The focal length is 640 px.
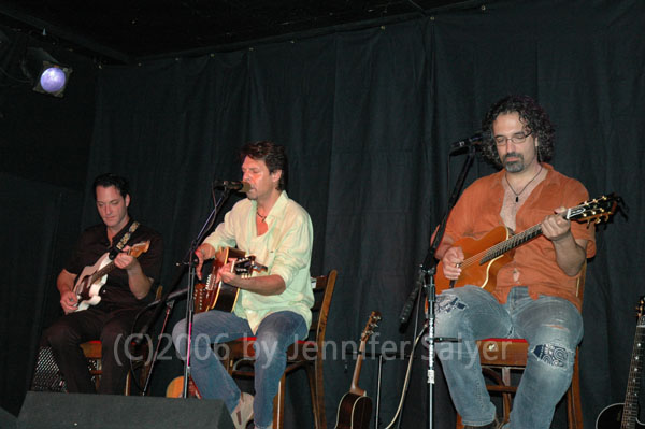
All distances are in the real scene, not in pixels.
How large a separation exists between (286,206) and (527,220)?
1558 millimetres

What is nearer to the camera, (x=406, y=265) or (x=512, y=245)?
(x=512, y=245)

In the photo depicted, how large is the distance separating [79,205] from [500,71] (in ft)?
13.5

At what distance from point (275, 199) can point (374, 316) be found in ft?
3.55

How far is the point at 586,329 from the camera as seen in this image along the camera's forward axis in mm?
4055

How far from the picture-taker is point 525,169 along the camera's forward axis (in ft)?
11.8

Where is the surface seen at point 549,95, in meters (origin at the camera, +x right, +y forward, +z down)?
(1.57, 4.40, -0.82)

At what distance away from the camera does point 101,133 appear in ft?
20.8

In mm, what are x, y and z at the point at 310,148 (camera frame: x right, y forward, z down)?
(-103, 5309, -547)

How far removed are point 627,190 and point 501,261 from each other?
48.6 inches

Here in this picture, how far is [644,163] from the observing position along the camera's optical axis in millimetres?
4051

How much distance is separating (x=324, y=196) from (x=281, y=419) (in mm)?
2017

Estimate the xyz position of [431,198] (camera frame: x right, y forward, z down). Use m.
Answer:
(0.81, 4.70, -0.12)

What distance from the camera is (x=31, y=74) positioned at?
557 centimetres

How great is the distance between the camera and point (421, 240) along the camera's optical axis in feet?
15.3

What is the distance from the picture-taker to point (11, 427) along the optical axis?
7.32 ft

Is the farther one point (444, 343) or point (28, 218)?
point (28, 218)

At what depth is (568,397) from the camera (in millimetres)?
3238

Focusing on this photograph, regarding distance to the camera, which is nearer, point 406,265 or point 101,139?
point 406,265

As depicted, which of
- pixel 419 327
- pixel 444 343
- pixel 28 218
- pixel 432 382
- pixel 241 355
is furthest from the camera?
pixel 28 218

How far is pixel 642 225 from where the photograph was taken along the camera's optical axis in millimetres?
3998

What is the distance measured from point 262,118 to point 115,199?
1.42 meters

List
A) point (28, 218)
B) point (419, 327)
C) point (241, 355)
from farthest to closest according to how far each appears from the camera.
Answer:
point (28, 218) > point (419, 327) > point (241, 355)
